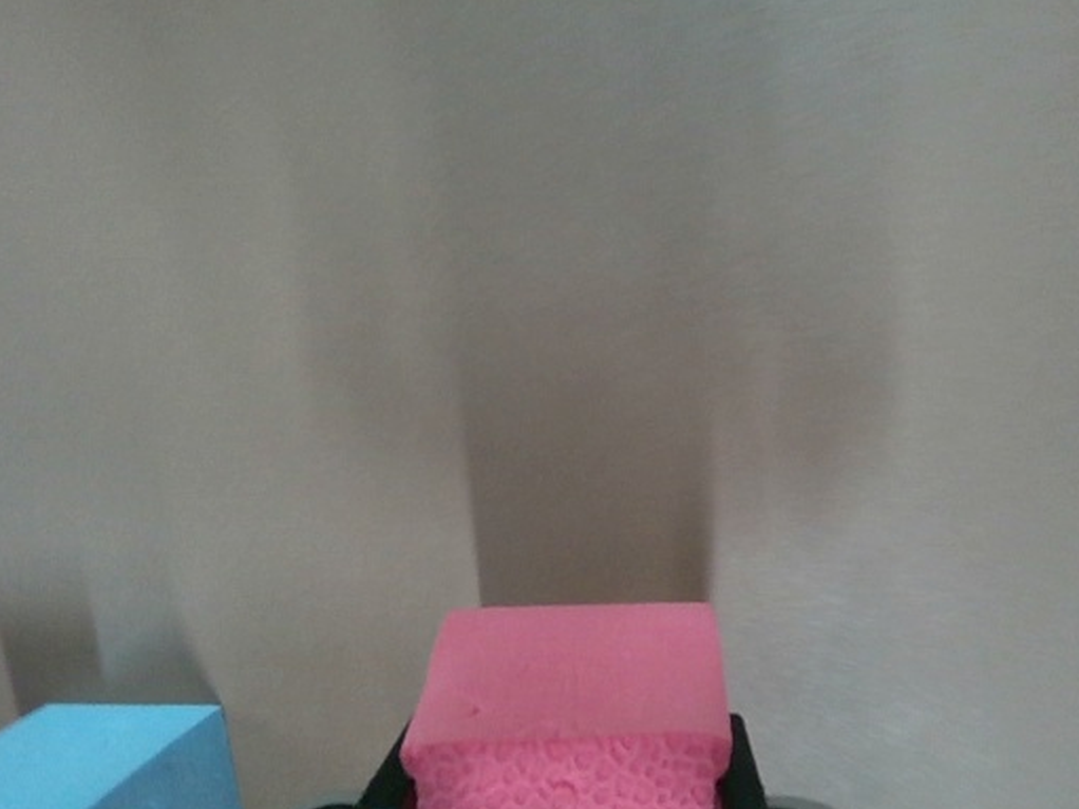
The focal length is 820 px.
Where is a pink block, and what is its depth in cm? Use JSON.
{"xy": [566, 753], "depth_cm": 13.3}
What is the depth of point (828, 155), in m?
0.19
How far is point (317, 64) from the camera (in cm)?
20.3
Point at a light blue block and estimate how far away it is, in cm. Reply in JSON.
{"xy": [68, 782], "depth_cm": 21.5}
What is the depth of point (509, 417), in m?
0.22
